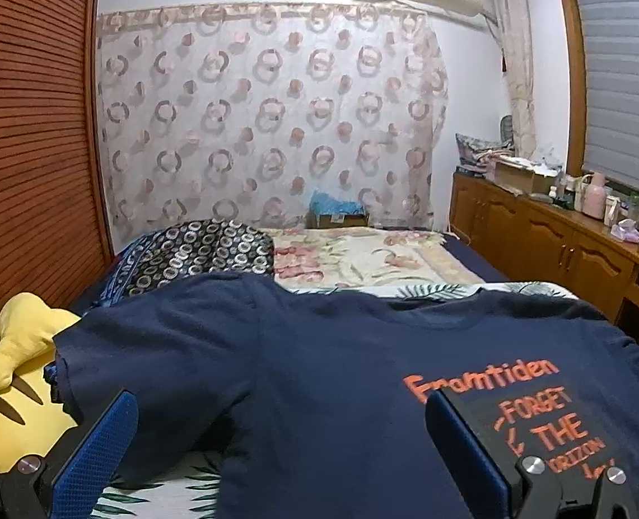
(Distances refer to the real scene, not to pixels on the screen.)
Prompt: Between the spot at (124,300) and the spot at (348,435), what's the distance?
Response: ~0.23m.

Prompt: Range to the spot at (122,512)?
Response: ~0.15m.

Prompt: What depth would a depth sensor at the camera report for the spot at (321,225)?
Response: ~1.97m.

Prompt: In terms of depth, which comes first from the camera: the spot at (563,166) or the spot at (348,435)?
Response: The spot at (348,435).

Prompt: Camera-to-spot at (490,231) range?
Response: ~1.94m.

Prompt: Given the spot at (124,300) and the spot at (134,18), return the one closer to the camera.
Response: The spot at (124,300).

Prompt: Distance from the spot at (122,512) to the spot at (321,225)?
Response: ~1.86m.

